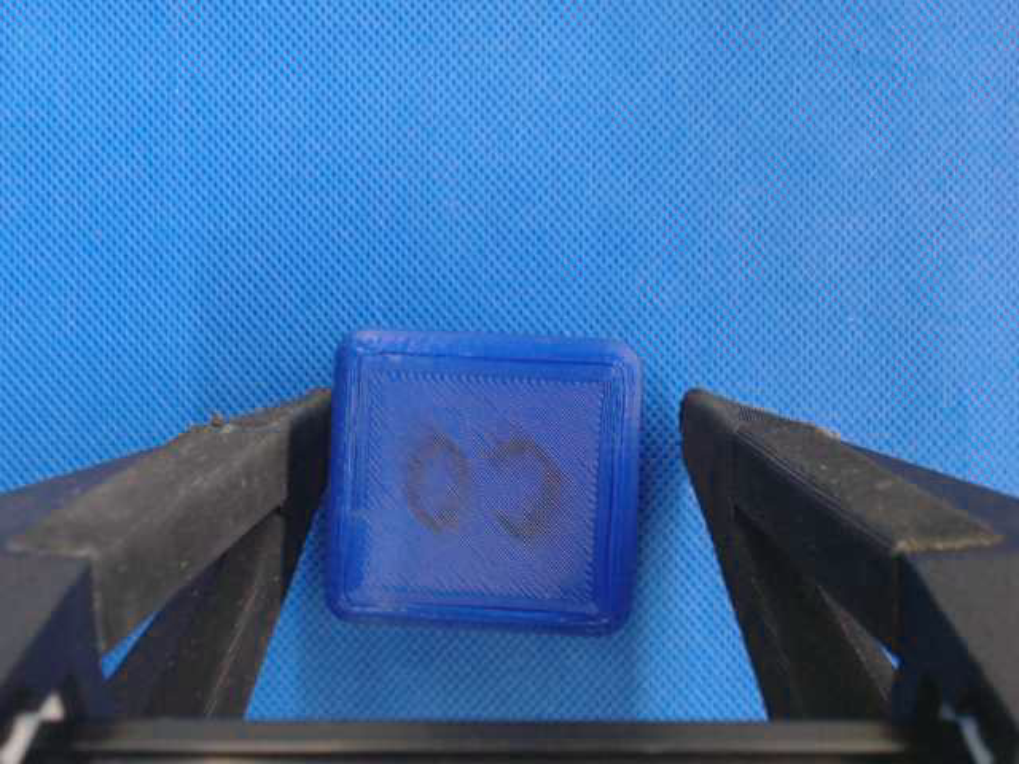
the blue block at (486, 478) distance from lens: 14.2 cm
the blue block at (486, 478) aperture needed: 4.3 cm
